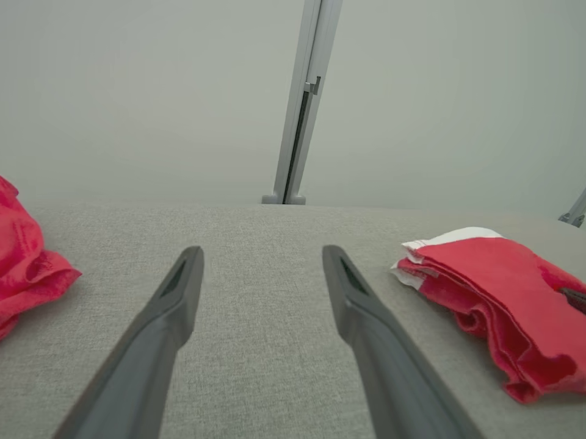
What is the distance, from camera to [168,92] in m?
0.557

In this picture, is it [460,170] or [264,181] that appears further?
[460,170]

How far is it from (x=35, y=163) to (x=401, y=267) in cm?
68.1

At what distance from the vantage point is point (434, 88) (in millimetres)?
696

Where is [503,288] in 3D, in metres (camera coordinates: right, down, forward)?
(0.150, 0.049, 0.221)

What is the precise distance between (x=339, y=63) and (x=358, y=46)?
0.153 feet

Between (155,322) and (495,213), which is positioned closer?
(155,322)

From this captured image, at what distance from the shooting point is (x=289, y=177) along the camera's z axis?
752mm

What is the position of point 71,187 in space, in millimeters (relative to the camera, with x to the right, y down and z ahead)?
(-462, -68, 590)

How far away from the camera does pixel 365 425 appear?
6.25 inches

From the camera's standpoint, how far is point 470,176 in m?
0.853

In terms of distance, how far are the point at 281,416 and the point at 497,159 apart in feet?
3.035

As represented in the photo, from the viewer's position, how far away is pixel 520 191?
0.932 metres

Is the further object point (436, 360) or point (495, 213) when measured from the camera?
point (495, 213)

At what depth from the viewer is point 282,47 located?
576mm

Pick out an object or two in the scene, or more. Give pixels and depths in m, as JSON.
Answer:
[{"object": "folded garment", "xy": [489, 287], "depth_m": 0.218}]

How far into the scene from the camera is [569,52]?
72.9 cm

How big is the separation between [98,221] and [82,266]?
83mm
